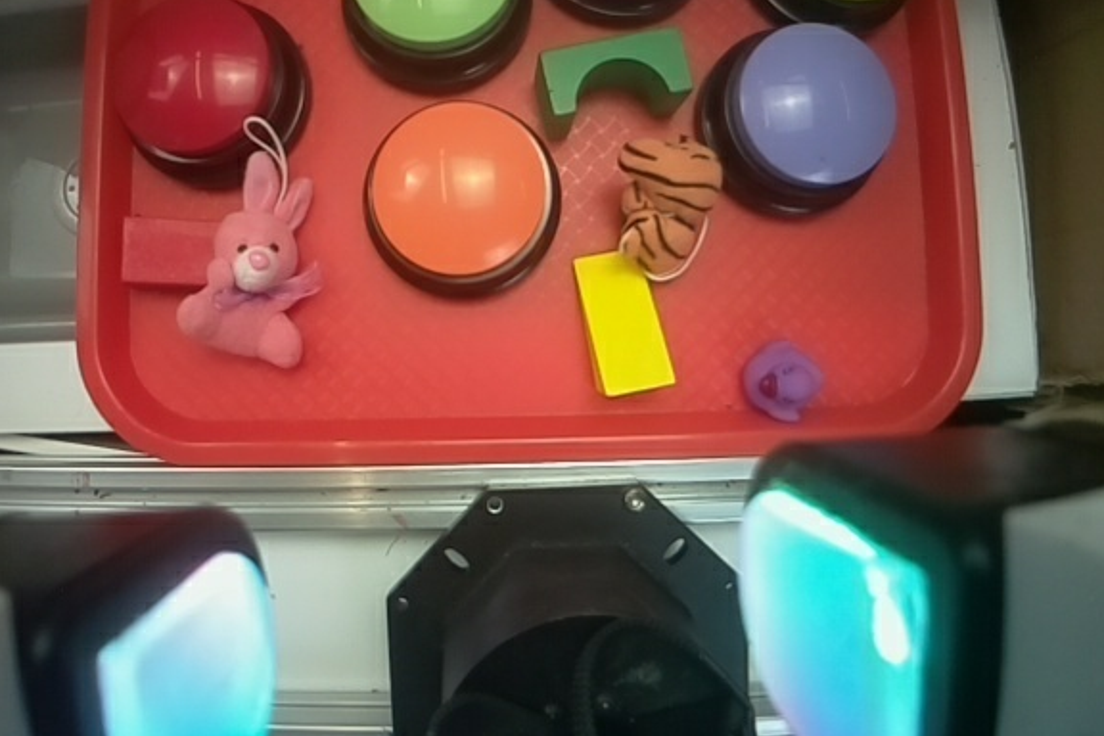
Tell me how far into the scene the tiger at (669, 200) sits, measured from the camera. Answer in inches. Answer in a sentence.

Seen from the camera, the tiger at (669, 200) lies at a depth of 10.3 in.

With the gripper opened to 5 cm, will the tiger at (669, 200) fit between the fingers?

yes

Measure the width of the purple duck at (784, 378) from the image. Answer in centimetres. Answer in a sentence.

A gripper closing on the purple duck at (784, 378) needs an opening of about 3.3 cm.

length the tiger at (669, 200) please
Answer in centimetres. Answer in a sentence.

Measured along its longest side, the tiger at (669, 200) is about 5.9 cm.

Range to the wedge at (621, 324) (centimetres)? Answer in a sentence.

The distance from the camera to the wedge at (621, 324) is 27.8 cm.

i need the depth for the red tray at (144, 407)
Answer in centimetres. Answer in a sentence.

The depth of the red tray at (144, 407) is 28.2 cm.

